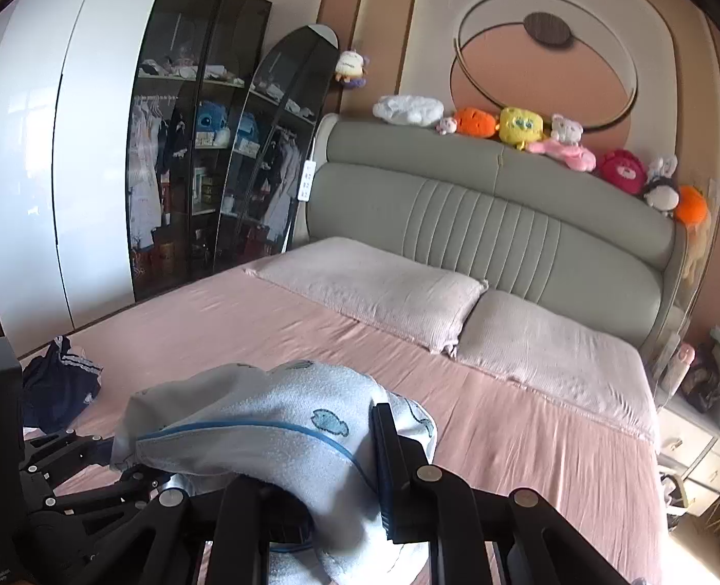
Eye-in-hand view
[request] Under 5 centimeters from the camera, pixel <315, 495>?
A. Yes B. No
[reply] B.
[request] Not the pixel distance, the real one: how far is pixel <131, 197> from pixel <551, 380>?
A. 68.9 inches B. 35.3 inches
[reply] A.
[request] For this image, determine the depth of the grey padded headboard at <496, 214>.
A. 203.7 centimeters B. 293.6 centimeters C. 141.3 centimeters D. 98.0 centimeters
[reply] D.
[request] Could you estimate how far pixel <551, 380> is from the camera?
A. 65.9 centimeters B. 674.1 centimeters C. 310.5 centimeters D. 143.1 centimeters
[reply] A.
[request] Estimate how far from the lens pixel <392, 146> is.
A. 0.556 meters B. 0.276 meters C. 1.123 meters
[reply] C.
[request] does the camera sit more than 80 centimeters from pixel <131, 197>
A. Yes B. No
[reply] A.
